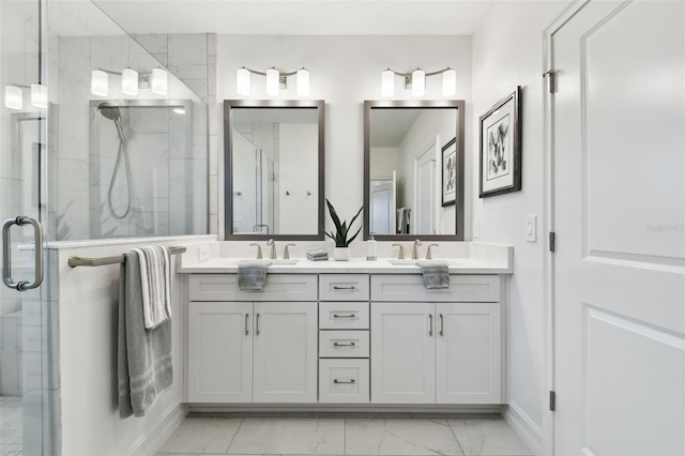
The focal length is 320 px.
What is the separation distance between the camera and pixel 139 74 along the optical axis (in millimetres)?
1802

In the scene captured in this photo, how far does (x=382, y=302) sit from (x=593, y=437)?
3.37 feet

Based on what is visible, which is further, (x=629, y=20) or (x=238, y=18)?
(x=238, y=18)

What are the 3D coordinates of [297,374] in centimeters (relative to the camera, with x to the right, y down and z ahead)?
(-26, 83, 185)

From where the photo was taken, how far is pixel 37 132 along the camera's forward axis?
1.13 metres

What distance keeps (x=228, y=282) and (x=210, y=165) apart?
1.01m

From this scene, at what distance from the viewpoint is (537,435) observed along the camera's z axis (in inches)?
61.8

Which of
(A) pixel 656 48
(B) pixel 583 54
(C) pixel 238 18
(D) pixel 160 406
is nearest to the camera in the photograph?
(A) pixel 656 48

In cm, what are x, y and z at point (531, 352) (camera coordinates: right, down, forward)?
(95, 63, 163)

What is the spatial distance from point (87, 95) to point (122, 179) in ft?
1.31

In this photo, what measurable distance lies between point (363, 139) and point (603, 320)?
176 cm

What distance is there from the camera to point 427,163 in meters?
2.39

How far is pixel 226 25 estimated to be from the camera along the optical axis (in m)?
2.28

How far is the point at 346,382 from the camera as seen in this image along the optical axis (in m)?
1.85

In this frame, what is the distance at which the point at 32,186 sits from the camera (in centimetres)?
111

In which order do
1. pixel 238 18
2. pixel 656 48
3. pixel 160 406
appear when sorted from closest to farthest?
pixel 656 48
pixel 160 406
pixel 238 18

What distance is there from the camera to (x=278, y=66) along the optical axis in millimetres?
2398

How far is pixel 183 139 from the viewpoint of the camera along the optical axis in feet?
7.21

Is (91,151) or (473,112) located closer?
(91,151)

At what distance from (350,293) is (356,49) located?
178 centimetres

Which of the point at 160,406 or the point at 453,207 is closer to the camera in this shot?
the point at 160,406

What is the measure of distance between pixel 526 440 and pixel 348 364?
977mm

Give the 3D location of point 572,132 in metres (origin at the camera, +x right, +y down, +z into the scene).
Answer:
(0.94, -0.39, 1.33)
